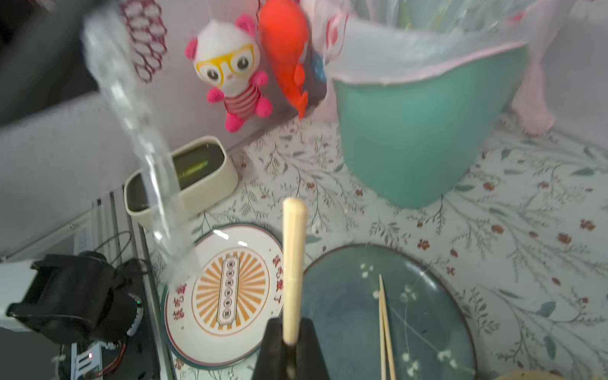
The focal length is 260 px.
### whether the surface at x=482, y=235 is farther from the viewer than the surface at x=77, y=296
yes

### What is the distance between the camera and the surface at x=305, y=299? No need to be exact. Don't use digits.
thirty-four centimetres

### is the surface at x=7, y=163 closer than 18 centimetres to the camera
no

